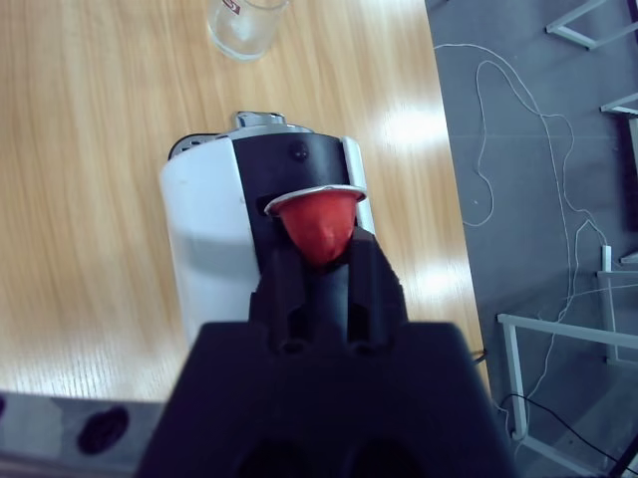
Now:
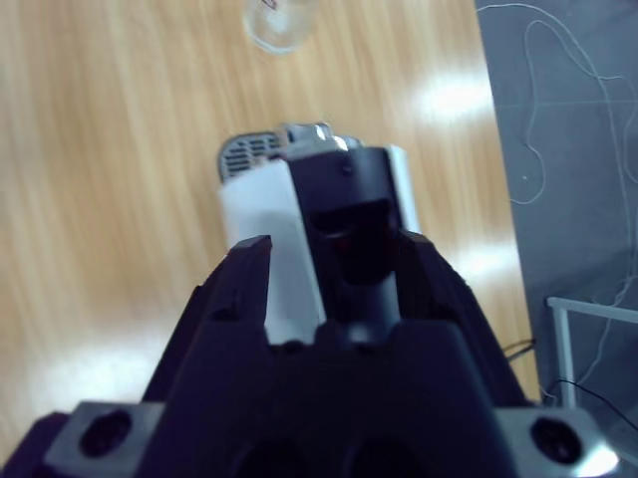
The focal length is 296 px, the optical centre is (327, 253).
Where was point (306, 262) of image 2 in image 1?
[252, 256]
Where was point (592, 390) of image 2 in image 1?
[541, 404]
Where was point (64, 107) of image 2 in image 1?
[2, 94]
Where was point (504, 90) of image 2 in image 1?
[458, 121]
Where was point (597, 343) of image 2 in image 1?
[543, 358]
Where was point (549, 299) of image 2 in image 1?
[499, 315]
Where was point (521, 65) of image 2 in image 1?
[473, 100]
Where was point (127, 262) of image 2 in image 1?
[58, 266]
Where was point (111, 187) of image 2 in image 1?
[45, 182]
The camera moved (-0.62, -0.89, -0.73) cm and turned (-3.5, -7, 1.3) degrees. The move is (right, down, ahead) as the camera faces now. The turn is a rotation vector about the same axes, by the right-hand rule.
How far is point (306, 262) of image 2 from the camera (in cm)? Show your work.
Match in image 1: (252, 256)
Lens distortion: small
Without the rotation = (252, 256) rotated by (3.5, 7, -1.3) degrees = (289, 239)
Shift in y = 239 - 262 = -23 px
Pixels from centre = 239 - 253 = -14 px
Depth = (focal length * move down - pixels from centre * move ahead) / shift = (296 * (-0.89) - (-14) * (-0.73)) / (-23) = (-263.44 - 10.22) / (-23) = -273.66 / (-23) = 11.9 cm
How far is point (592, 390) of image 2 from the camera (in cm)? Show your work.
Match in image 1: (541, 404)
Lens distortion: too large to triangulate
Depth: about 172.3 cm
